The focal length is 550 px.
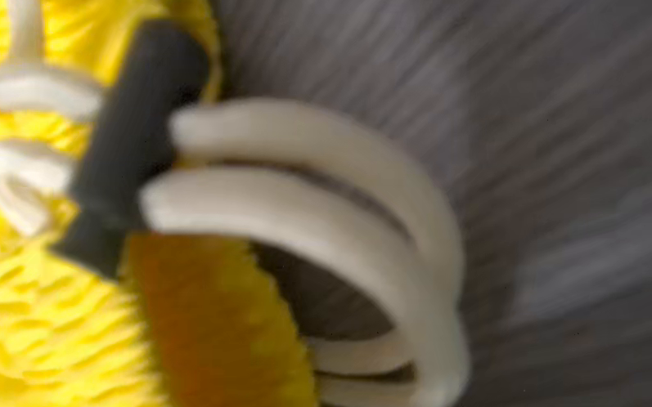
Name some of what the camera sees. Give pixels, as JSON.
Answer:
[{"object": "dark toggle", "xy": [138, 145]}, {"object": "white drawstring", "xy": [339, 203]}]

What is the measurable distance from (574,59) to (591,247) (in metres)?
0.02

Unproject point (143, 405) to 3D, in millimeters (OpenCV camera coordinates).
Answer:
(-25, 26, 70)

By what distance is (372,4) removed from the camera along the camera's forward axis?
0.214 feet

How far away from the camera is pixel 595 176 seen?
0.06 metres

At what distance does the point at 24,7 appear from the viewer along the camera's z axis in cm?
7.5

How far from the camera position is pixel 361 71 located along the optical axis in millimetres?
69

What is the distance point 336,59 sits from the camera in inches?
2.78

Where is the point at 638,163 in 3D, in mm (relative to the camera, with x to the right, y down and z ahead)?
(26, -2, 53)

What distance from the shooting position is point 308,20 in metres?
0.07

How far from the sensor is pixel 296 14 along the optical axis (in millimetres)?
72

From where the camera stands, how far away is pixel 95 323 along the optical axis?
0.236 ft
